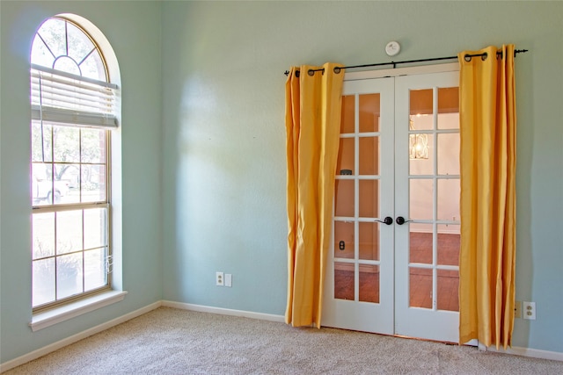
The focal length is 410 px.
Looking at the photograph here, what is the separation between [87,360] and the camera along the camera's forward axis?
9.30 ft

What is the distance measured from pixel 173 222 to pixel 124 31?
1787 mm

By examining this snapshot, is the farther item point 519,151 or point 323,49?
point 323,49

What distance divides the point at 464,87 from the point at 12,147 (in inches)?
123

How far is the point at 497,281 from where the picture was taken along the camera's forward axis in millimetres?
2852

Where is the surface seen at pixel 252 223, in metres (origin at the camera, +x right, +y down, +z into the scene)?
(-0.26, 0.32, 3.69)

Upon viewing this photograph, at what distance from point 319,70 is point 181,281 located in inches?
92.4

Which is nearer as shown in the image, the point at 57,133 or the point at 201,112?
the point at 57,133

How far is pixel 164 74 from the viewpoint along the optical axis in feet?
13.2

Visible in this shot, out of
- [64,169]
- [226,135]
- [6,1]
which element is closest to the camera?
[6,1]

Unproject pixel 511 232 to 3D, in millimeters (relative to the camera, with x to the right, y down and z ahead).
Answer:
(1584, 309, 2832)

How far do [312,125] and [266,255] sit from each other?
1.21 metres

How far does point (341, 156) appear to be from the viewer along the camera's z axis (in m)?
3.39

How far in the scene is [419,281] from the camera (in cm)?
319

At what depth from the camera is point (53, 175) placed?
3096 mm

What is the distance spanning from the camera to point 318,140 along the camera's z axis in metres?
3.37

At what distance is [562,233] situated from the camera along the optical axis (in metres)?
2.84

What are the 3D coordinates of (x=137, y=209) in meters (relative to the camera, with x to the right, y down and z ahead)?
(-1.32, 0.20, 3.76)

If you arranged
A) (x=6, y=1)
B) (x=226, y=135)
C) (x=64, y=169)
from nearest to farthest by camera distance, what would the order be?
1. (x=6, y=1)
2. (x=64, y=169)
3. (x=226, y=135)

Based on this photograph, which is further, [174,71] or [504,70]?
[174,71]

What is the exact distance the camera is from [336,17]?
133 inches

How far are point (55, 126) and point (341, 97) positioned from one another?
2.21m

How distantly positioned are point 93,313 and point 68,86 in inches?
71.1
